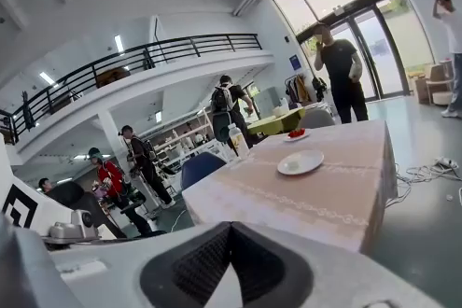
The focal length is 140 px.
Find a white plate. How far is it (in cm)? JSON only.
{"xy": [301, 161], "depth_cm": 44.1}
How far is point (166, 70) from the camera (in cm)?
274.0
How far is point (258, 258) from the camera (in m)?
0.071
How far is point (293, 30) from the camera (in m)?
3.336
